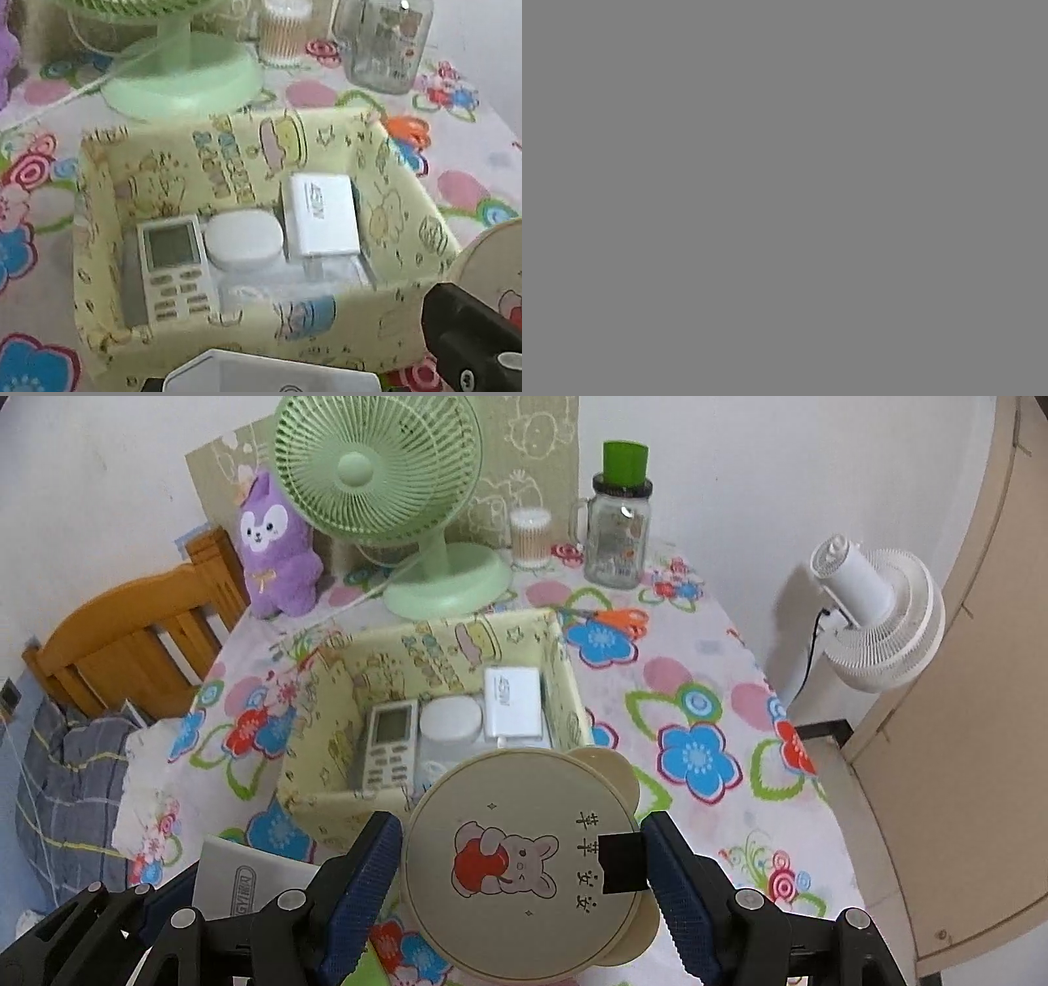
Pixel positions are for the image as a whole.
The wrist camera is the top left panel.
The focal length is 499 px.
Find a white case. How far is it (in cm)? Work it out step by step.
Position in the image: (241, 242)
Endpoints: (205, 245), (283, 235)
Span in pixels = sqrt((283 - 205)^2 + (245 - 235)^2) = 79 px
True span ≈ 5.5 cm
Depth = focal length * true span / span in pixels = 499 * 5.5 / 79 = 34.7 cm
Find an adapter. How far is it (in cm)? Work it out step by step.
Position in the image: (320, 215)
Endpoints: (316, 172), (324, 258)
Span in pixels = sqrt((324 - 316)^2 + (258 - 172)^2) = 86 px
True span ≈ 5.9 cm
Depth = focal length * true span / span in pixels = 499 * 5.9 / 86 = 34.2 cm
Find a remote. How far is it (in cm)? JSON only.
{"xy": [171, 268], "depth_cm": 31.8}
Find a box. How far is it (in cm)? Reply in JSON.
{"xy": [268, 337], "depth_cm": 22.2}
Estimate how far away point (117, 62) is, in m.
0.49
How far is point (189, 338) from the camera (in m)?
0.21
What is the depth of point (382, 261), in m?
0.33
